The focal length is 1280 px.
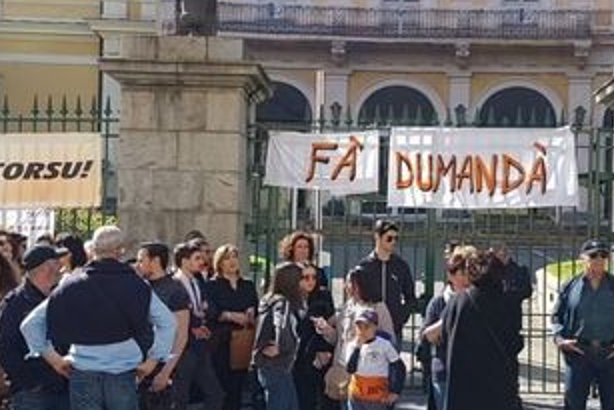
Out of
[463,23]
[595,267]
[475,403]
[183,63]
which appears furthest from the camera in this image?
[463,23]

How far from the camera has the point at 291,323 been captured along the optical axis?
9.08 m

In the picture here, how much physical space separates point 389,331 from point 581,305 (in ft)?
4.82

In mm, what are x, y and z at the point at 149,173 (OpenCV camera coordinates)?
(-1432, -291, 11681)

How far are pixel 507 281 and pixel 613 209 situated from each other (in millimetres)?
3713

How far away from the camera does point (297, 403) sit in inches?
373

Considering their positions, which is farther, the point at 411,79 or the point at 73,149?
the point at 411,79

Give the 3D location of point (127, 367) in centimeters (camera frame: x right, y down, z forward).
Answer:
(-103, 92, 737)

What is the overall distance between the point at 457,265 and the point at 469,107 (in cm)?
3122

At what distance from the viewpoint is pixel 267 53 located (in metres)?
38.9

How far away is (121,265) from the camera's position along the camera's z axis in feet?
24.2

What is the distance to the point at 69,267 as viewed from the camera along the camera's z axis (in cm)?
960

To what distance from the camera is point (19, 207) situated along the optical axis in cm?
1240

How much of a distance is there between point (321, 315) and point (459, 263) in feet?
5.36

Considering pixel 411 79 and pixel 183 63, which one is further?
pixel 411 79

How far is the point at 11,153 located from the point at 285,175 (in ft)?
8.69

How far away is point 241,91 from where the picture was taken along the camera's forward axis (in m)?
11.7

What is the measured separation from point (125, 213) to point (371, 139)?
2.38 m

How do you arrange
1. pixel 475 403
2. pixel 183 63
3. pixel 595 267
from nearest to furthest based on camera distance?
pixel 475 403 < pixel 595 267 < pixel 183 63

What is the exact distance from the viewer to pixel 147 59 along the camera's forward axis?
11.5 metres

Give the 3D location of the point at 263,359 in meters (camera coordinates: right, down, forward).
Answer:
(-0.31, 1.08, 9.01)

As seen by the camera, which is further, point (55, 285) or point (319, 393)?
point (319, 393)

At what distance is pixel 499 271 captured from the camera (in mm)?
7792
